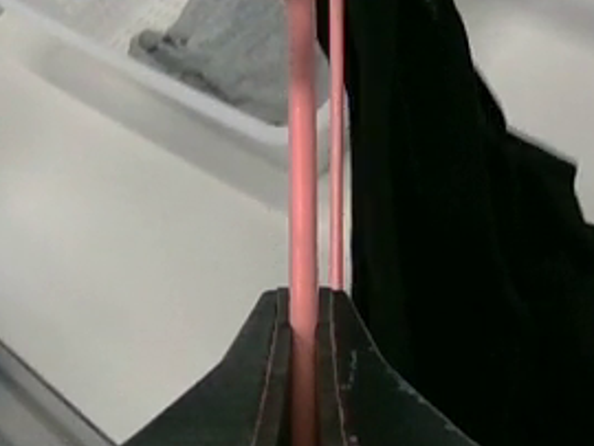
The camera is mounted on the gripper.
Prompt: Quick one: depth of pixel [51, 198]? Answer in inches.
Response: It's roughly 27.9 in from the lens.

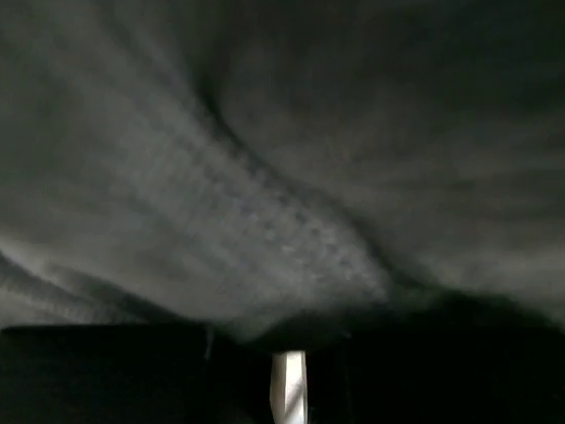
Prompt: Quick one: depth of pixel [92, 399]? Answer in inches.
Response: It's roughly 1.2 in from the lens.

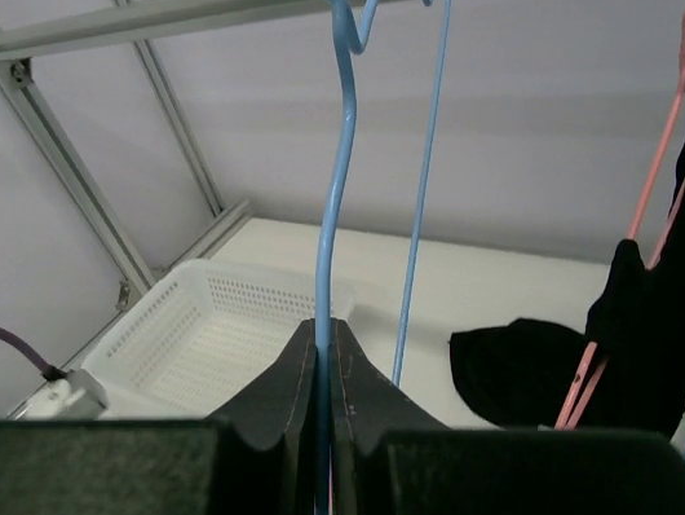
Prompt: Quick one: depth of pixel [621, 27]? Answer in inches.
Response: It's roughly 24.0 in from the lens.

